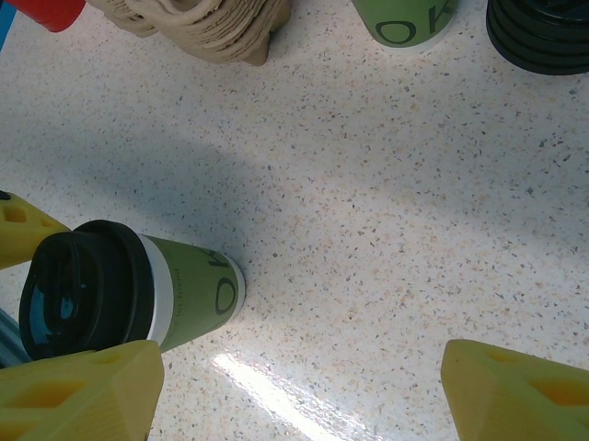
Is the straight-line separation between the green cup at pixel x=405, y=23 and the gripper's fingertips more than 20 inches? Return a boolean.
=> False
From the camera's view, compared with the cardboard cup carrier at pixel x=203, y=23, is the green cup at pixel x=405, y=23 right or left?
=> Right
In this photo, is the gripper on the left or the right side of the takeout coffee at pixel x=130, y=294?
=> Right
